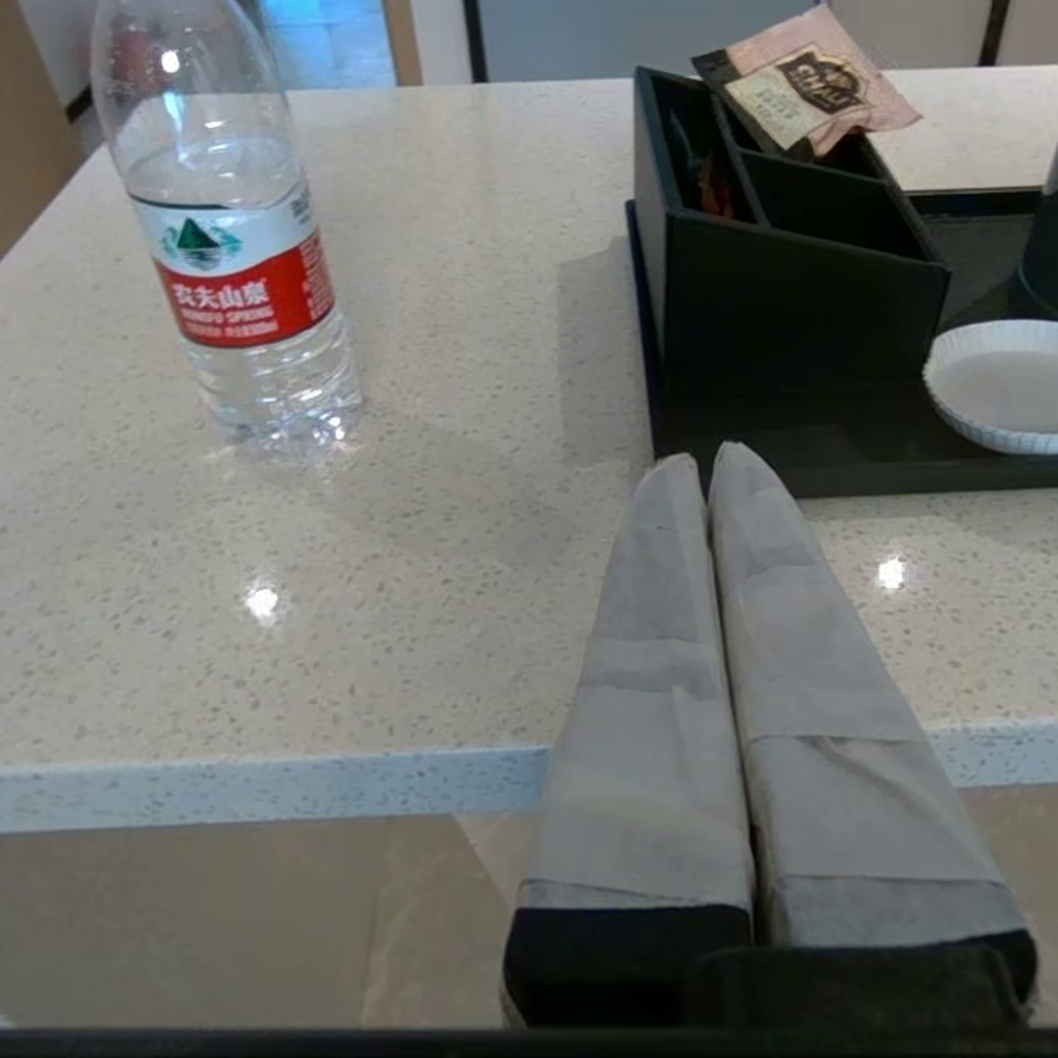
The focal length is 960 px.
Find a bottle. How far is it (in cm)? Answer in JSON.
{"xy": [187, 97], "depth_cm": 27.7}
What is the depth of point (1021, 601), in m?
0.341
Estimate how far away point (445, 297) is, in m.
0.501
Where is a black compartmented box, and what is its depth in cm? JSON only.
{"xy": [801, 291], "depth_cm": 37.5}
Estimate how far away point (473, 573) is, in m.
0.359
